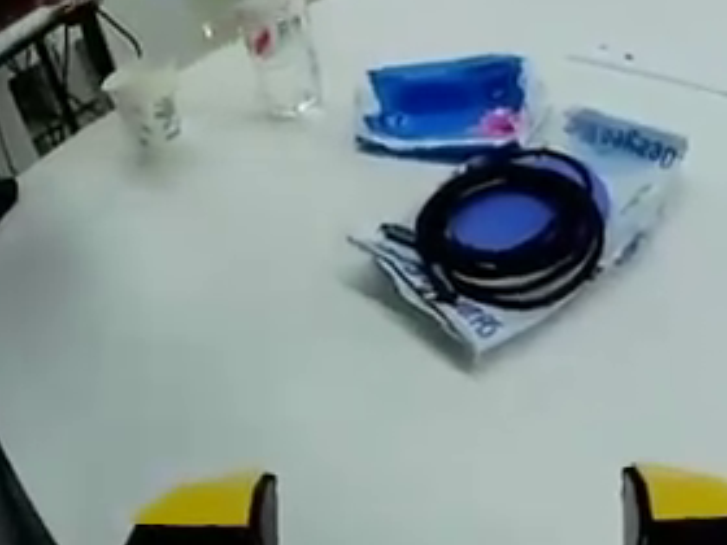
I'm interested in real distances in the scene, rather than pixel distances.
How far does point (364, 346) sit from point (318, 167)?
18.4cm

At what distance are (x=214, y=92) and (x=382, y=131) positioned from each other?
10.26 inches

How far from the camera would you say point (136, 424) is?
26.7 centimetres

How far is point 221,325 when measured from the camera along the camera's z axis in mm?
309

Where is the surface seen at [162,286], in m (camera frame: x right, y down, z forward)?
(-0.133, 0.010, 0.346)

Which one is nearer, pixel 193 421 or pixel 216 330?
pixel 193 421

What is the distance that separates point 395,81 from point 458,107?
0.057m

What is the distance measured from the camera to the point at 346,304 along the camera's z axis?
11.89 inches

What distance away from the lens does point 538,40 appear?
527 millimetres

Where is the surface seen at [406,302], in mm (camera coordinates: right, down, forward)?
(23, 16, 294)

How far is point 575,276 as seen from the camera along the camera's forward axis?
0.268m

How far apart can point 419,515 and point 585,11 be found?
0.619 m

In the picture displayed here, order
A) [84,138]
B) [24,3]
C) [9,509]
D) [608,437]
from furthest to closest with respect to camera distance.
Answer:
1. [84,138]
2. [24,3]
3. [9,509]
4. [608,437]

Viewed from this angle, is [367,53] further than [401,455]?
Yes

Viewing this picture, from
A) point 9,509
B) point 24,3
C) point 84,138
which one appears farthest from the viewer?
point 84,138

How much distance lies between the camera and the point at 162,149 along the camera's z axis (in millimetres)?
481

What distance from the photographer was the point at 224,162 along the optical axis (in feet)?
1.472

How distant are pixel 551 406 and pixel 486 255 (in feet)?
0.287

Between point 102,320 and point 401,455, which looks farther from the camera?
point 102,320

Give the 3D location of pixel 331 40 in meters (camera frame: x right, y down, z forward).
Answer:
(-0.046, -0.282, 0.629)

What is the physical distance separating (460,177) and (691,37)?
390 millimetres

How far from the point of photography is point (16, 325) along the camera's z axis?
34.9 cm

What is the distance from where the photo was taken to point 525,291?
0.267 metres
